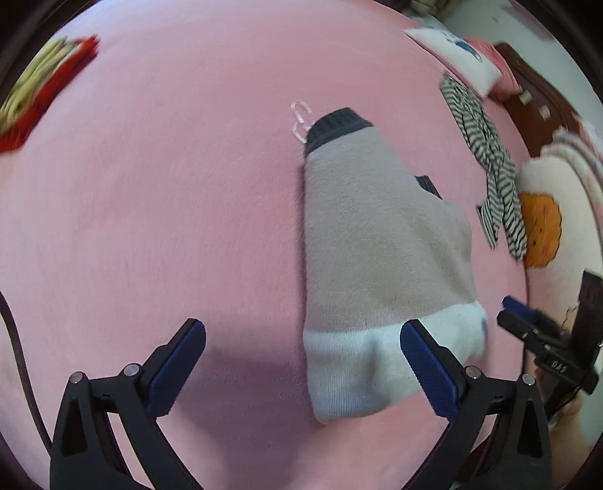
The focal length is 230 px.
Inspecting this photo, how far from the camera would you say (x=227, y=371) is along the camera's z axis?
0.17 meters

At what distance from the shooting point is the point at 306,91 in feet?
0.82

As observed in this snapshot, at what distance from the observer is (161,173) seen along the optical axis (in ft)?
0.58

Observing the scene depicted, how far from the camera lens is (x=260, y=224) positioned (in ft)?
0.65

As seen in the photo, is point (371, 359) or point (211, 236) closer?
point (371, 359)

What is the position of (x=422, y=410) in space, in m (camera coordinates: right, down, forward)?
(0.162, 0.203, 0.226)

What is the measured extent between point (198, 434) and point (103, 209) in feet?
0.72

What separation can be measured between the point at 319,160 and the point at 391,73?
36.9 centimetres

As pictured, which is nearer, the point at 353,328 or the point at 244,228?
the point at 353,328

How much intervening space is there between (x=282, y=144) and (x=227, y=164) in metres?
0.06

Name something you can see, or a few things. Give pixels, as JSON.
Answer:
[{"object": "clear plastic hook", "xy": [301, 118]}]

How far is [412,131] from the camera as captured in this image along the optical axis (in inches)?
12.15

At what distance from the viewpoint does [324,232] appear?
18.5cm

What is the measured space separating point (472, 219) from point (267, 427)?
0.43 meters

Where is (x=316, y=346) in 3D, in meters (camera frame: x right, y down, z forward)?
(0.012, 0.070, 0.171)

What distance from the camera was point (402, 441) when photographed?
0.682 feet

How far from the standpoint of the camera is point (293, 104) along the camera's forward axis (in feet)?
0.78
